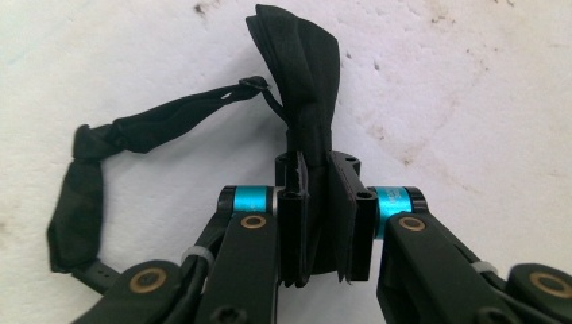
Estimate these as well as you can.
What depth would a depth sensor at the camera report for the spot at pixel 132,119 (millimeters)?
119 mm
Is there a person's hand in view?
No, there is no hand in view.
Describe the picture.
A black robotic gripper with blue metallic parts pinches a black fabric item, possibly a bow tie, above a scuffed white surface.
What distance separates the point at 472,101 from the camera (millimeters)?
137 mm
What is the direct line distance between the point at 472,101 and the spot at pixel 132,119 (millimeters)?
152 mm
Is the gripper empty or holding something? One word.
Holding
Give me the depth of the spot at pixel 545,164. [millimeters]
133 mm
